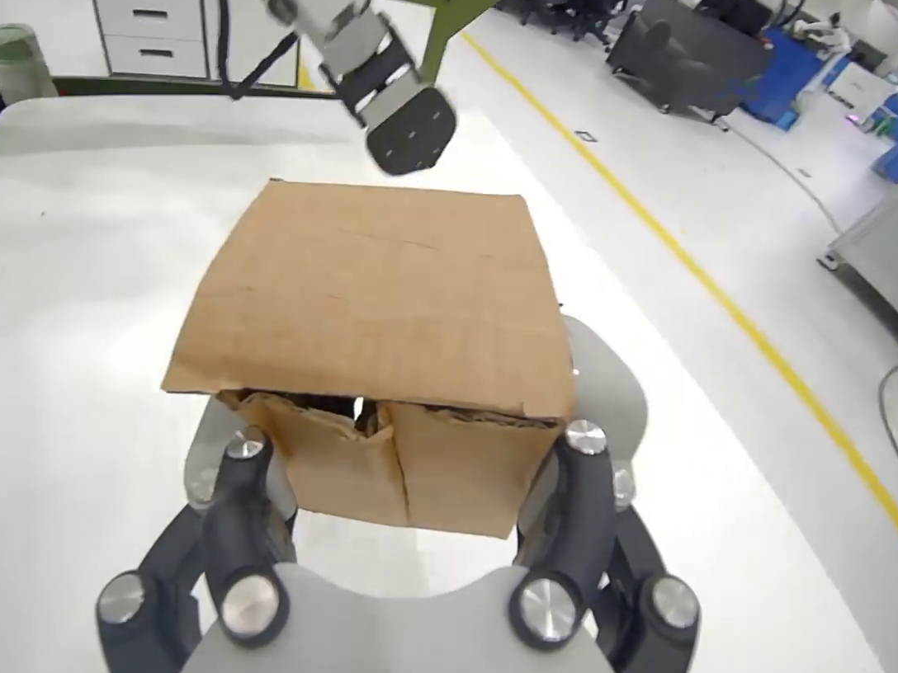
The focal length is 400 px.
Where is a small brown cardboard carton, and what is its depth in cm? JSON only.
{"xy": [413, 302], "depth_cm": 8.7}
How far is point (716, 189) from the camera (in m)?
2.522
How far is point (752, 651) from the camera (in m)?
0.231
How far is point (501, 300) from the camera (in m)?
0.088
